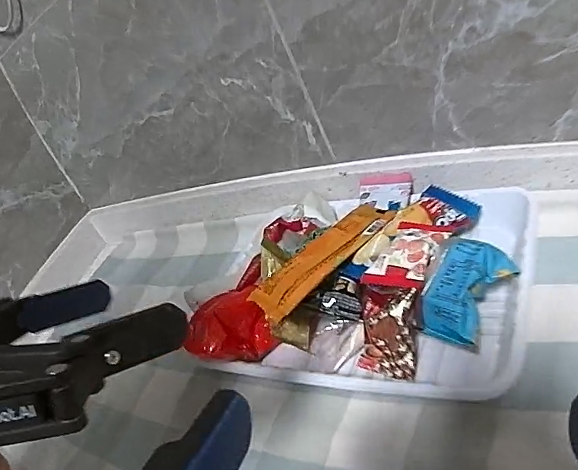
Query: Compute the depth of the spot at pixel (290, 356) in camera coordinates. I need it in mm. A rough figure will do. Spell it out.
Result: three hundred fifty-two millimetres
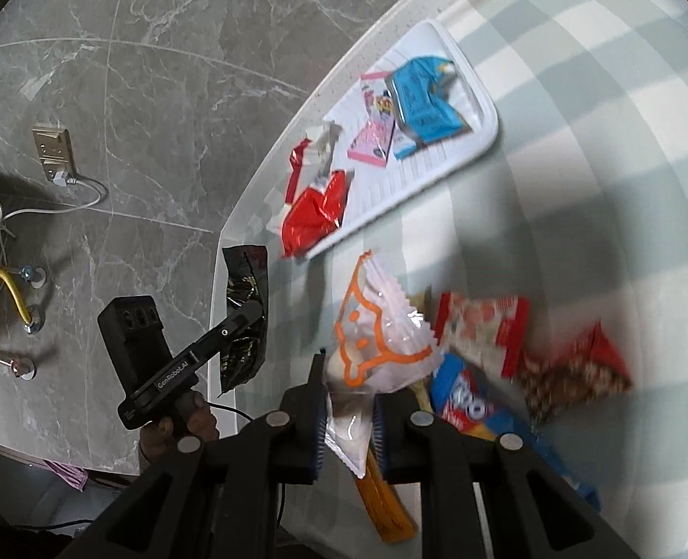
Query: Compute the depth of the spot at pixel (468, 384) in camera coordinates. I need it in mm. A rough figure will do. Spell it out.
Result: one hundred forty-three millimetres
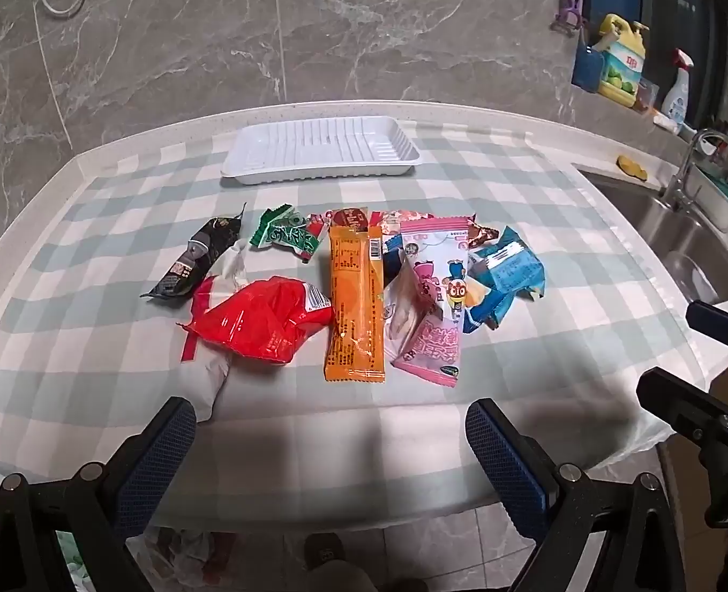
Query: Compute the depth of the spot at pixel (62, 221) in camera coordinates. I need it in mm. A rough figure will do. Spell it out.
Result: four hundred thirty-two millimetres
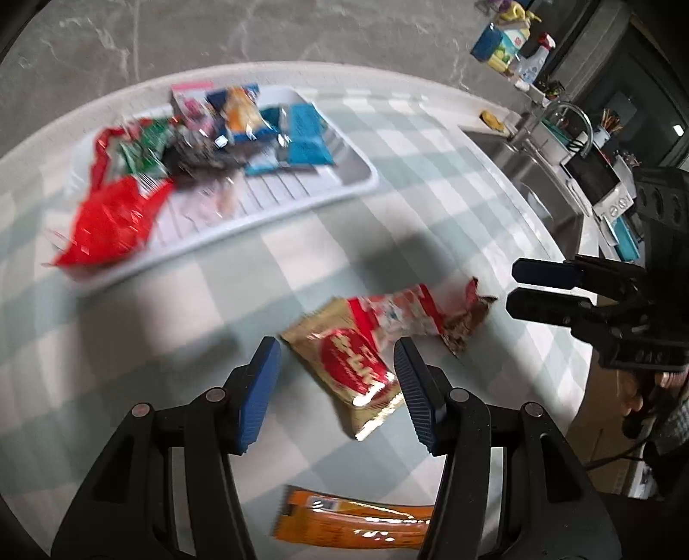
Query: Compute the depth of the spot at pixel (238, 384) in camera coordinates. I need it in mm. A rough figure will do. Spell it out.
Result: eighty-two millimetres
